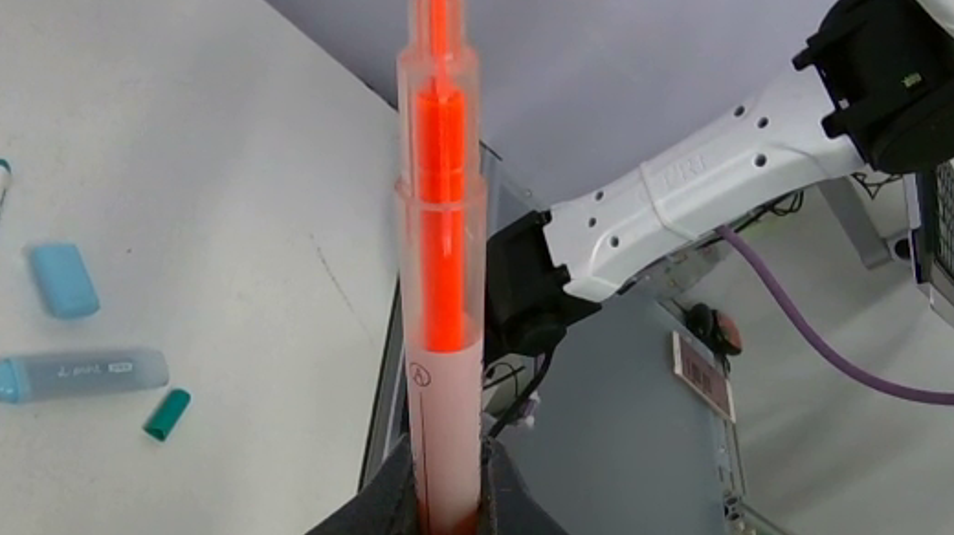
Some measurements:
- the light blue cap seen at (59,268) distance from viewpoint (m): 0.39
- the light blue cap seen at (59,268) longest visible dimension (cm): 4
